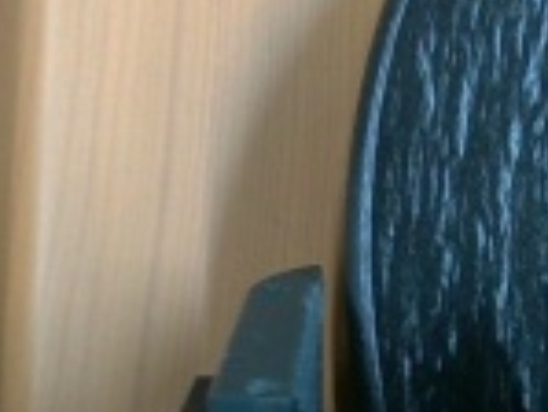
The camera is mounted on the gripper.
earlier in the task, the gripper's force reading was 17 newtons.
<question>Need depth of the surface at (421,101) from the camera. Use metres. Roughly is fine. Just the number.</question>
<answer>0.10</answer>
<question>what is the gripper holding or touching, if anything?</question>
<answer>i can't see it clearly holding anything in this shot.</answer>
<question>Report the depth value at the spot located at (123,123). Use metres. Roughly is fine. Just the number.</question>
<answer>0.12</answer>
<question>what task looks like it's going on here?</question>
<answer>it's not clear, but the gripper seems to be near a dark, textured object with a curved edge.</answer>
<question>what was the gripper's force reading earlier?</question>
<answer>it was 17 newtons.</answer>
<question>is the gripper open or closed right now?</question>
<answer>can't tell from this view</answer>
